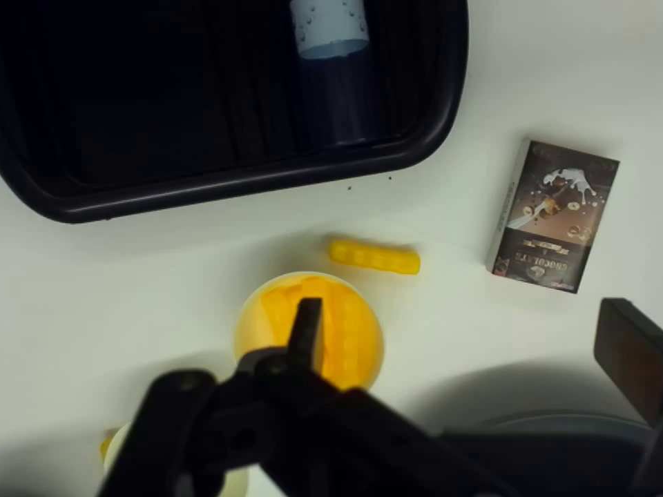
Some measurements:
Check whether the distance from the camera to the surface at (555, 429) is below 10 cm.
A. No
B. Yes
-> A
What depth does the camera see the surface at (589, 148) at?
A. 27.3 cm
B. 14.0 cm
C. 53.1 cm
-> A
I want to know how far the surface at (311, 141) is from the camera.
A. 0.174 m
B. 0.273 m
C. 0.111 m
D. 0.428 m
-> B
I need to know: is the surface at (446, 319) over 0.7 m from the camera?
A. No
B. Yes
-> A
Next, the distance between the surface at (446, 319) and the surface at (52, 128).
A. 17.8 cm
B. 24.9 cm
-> B
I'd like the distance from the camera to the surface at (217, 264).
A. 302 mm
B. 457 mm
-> A
